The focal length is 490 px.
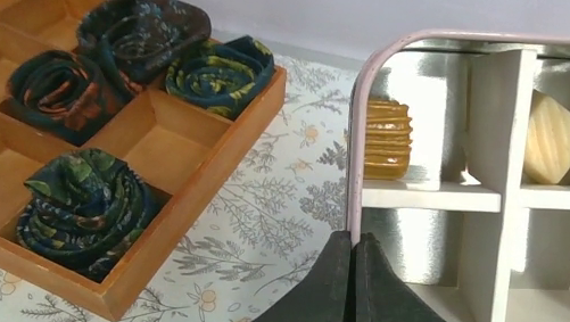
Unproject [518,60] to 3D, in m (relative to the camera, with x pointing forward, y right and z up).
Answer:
(0.126, 0.063, 0.027)

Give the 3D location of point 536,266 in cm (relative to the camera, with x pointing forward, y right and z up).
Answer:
(17.1, 9.5, -4.0)

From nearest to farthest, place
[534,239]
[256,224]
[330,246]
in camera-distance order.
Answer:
[330,246], [534,239], [256,224]

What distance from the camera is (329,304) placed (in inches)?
3.50

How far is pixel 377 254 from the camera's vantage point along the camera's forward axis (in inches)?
4.73

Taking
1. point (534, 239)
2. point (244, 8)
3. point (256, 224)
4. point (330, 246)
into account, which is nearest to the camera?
point (330, 246)

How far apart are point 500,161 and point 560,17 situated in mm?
447

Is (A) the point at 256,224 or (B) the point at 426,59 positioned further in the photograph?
(A) the point at 256,224

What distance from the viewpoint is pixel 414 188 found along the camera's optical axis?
0.439 ft

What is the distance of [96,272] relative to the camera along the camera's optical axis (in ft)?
1.123

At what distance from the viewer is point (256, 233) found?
1.371ft

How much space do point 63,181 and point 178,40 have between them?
177 millimetres

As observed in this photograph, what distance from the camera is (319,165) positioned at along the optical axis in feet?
1.541

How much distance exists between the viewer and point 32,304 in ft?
1.221

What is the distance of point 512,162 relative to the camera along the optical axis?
0.420ft

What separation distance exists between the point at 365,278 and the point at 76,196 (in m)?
0.302

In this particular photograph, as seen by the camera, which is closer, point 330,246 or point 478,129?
point 330,246

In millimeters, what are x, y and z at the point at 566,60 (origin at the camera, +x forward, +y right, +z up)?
(161, 99, 36)

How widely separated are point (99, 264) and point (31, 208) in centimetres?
6.8

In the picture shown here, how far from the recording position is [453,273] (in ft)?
0.559

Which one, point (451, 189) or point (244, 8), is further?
point (244, 8)

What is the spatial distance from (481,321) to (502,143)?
0.056 meters

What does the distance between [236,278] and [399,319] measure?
323 mm
